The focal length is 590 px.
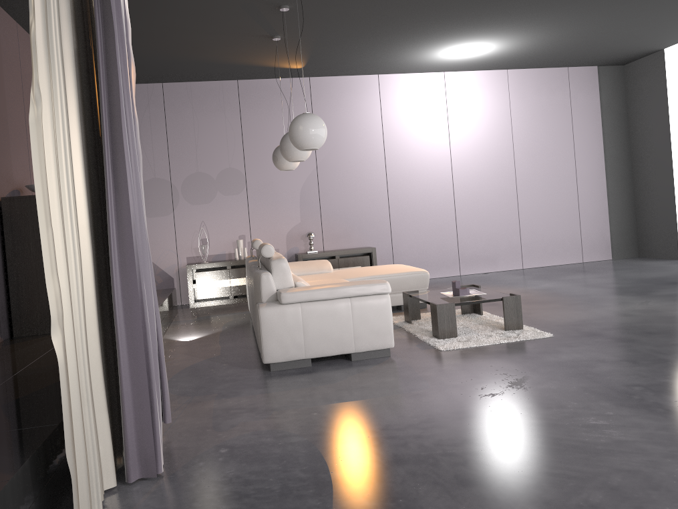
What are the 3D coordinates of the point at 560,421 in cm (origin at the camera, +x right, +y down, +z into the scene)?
(101, 76, 274)

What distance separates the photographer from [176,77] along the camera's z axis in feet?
25.1

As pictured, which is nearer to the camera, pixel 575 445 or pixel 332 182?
pixel 575 445

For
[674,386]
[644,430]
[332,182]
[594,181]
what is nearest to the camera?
[644,430]

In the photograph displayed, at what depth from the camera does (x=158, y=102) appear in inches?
309

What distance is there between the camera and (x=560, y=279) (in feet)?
24.4

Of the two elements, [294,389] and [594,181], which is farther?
[594,181]

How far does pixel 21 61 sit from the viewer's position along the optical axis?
530 centimetres

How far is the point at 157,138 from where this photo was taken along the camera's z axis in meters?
7.88

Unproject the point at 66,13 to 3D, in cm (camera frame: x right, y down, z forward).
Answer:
(-107, -95, 228)

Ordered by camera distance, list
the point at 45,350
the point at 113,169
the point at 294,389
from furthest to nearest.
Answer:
the point at 45,350
the point at 294,389
the point at 113,169

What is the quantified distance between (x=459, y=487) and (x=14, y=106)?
15.7ft

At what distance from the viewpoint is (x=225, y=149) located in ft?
26.4

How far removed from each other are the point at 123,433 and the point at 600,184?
8483 mm

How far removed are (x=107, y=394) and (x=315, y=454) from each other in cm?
92

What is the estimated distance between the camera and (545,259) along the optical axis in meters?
8.99

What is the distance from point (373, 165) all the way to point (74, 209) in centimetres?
656

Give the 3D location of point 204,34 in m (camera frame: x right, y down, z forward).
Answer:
(-1.38, -2.27, 6.00)

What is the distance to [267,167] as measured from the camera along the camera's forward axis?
26.8ft

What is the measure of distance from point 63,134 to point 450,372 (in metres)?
2.58

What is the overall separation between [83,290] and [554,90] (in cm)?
826

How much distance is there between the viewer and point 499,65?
331 inches
